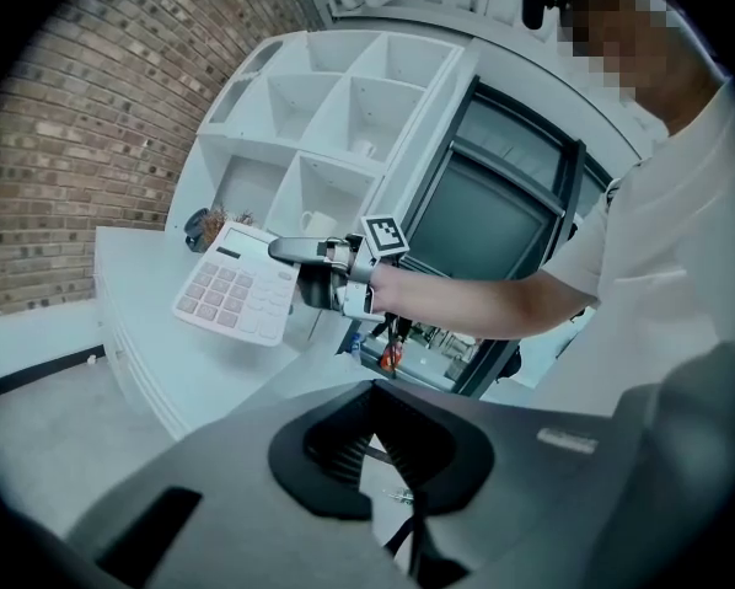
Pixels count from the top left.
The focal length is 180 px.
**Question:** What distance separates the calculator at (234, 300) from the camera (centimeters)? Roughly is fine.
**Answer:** ~17 cm

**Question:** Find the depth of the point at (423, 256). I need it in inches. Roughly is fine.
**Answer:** ~46 in

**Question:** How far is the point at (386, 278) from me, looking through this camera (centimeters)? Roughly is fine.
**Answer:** ~27 cm

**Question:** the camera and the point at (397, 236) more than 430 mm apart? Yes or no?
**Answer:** no

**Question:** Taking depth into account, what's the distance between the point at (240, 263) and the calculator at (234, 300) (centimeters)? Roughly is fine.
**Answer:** ~5 cm

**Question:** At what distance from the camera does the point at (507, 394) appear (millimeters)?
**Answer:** ~1250 mm

